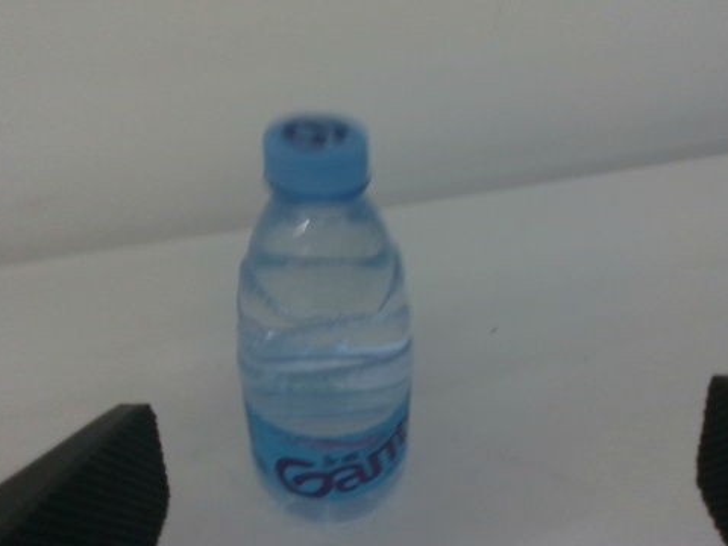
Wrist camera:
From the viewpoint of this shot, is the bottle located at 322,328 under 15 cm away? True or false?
false

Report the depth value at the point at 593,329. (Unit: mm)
370 mm

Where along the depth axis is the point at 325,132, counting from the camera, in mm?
204 mm

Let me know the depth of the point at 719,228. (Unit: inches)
17.4 in

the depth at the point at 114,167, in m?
0.448 m

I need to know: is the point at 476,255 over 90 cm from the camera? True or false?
false

